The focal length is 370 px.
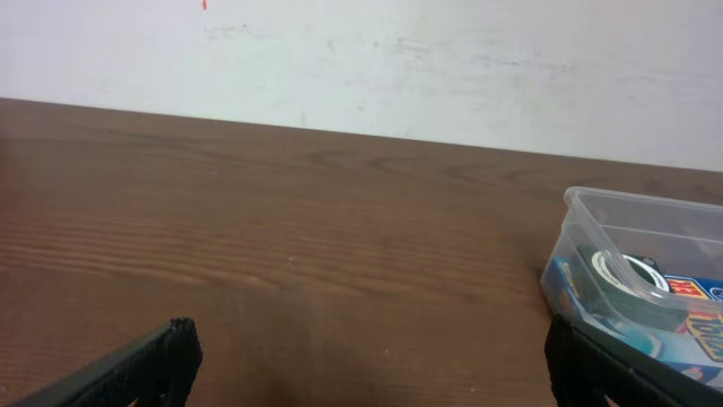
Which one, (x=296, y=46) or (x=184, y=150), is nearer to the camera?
(x=184, y=150)

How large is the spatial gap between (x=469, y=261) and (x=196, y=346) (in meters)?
0.32

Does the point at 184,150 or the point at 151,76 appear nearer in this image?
the point at 184,150

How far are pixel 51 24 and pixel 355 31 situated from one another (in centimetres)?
43.0

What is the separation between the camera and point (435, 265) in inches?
14.29

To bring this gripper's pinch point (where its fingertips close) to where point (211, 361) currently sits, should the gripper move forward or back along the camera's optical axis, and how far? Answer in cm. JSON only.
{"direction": "forward", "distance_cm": 15.8}

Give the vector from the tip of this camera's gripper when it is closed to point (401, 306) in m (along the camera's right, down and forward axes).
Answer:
(0.033, 0.054, 0.219)

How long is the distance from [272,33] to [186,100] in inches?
6.85

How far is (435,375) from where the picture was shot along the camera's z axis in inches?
10.42

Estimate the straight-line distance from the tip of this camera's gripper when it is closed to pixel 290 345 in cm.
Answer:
19.7

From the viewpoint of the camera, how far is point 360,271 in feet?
1.12

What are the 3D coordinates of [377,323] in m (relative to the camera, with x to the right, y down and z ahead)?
(0.011, 0.096, 0.296)

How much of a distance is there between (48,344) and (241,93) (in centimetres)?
41.4

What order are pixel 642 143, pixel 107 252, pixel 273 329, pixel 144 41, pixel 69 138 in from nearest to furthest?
pixel 273 329, pixel 107 252, pixel 69 138, pixel 144 41, pixel 642 143

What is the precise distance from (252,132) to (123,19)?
0.757ft

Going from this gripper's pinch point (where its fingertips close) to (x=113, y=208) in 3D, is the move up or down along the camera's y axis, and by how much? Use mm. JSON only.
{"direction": "up", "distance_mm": 29}

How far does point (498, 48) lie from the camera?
0.53m

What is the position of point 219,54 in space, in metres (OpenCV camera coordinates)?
(-0.212, -0.219, 0.535)

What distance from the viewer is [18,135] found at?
1.560 ft

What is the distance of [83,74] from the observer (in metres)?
0.55

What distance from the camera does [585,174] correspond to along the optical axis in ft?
1.90

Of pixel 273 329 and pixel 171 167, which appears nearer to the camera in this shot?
pixel 273 329

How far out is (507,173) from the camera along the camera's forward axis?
0.55 metres

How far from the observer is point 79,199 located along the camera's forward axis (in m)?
0.38

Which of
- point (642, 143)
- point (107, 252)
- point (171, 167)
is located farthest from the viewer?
point (642, 143)

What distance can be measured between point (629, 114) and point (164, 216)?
0.69 meters

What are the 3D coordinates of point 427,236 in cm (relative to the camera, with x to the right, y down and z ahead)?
(6.9, 3.5, 40.0)
